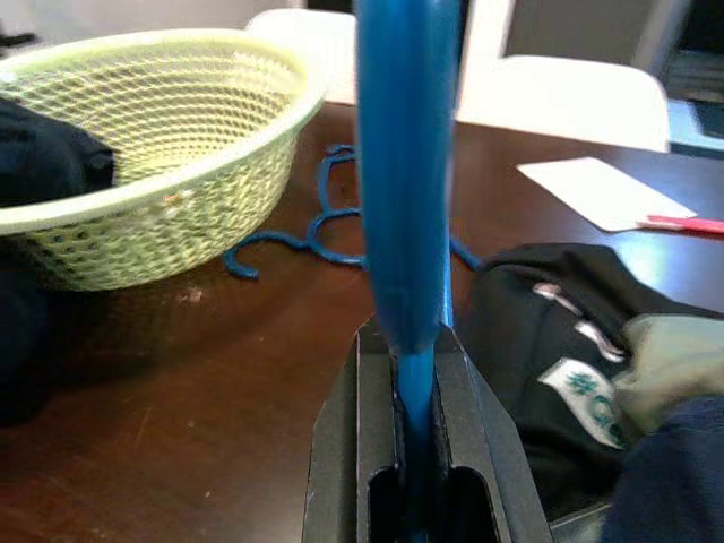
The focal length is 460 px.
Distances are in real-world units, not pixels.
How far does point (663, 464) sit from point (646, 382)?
7.0 centimetres

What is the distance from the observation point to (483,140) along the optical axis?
0.51 metres

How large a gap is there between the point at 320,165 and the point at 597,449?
348mm

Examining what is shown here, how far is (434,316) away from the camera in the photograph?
2.55 inches

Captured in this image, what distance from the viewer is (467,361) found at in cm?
8.1

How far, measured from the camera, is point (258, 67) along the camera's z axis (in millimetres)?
405

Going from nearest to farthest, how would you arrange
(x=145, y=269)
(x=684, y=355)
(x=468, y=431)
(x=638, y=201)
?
1. (x=468, y=431)
2. (x=684, y=355)
3. (x=145, y=269)
4. (x=638, y=201)

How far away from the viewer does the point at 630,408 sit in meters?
0.21

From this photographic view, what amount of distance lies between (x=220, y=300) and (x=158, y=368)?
0.06 m

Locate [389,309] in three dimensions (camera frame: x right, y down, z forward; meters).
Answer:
(0.004, 0.007, 0.062)

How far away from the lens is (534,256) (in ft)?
0.98

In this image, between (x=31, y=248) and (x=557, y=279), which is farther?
(x=557, y=279)

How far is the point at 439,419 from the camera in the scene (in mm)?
71

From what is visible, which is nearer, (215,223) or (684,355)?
(684,355)

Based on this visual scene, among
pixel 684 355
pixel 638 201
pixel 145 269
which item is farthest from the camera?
pixel 638 201

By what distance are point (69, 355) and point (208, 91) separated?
0.28 m

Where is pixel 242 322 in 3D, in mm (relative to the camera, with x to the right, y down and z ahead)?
(-73, 39, 287)

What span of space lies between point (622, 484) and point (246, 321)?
21.1cm

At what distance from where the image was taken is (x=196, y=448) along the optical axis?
21.9 centimetres

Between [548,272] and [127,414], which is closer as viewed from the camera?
[127,414]

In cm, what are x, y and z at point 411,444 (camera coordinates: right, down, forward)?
(0.8, 2.9, 7.4)

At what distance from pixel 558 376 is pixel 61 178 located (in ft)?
0.90

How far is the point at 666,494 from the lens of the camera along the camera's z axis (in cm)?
13.7
